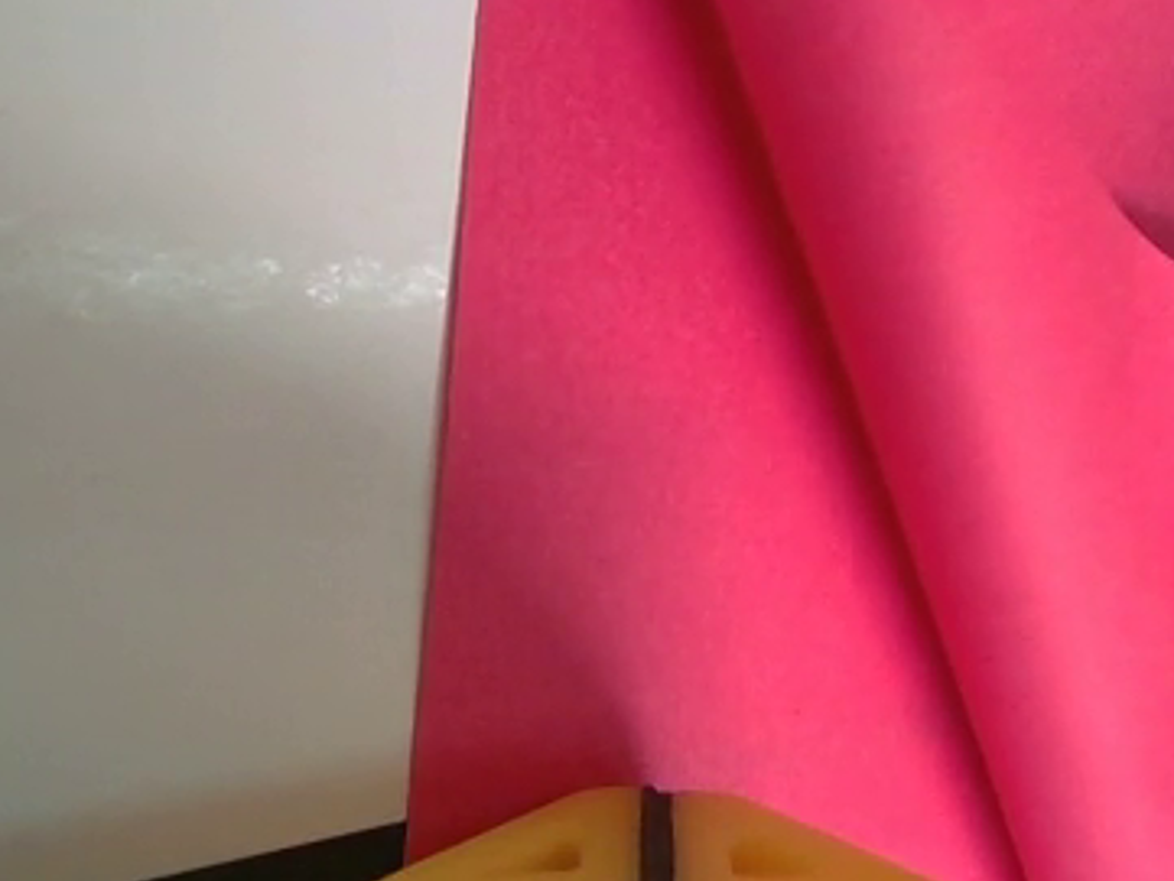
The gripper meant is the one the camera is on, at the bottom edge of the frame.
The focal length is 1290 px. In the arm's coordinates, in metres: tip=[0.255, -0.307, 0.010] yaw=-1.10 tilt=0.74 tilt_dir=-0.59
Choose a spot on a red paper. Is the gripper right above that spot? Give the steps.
Red paper: pixel (879, 447)
Spot straight below the gripper: (630, 840)
Gap right in the image ≈ 0.020 m
Gap up in the image ≈ 0.028 m
Image right, in the arm's axes = (cos(yaw), sin(yaw)) = (cos(-1.10), sin(-1.10)) = (0.454, -0.891)
Image up, in the arm's axes = (-sin(yaw), cos(yaw)) = (0.891, 0.454)
Move = gap right × image right + gap up × image up = 0.020 × (0.454, -0.891) + 0.028 × (0.891, 0.454) = (0.034, -0.005) m
Target = tip + move = (0.255, -0.307) + (0.034, -0.005) = (0.289, -0.312) m
Distance to move = √(0.034² + (-0.005)²) = 0.034 m
Lined up (within 0.02 m)? 0.034 ≥ 0.02, so no
